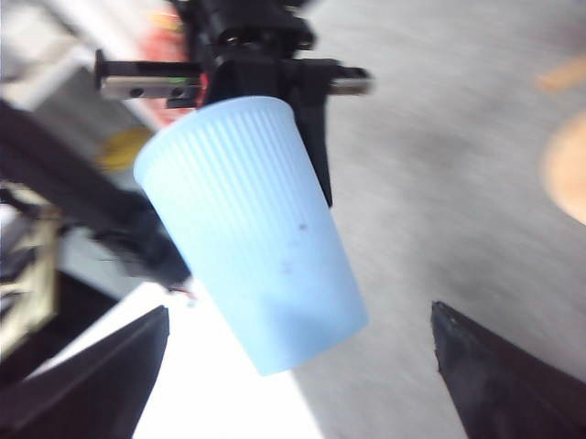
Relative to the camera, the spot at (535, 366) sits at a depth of 9 centimetres.
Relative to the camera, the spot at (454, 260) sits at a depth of 40 centimetres.
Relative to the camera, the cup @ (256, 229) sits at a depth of 16 centimetres.
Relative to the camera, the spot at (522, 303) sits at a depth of 34 centimetres.
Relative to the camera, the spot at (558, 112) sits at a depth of 44 centimetres.
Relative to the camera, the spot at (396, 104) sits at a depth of 59 centimetres.
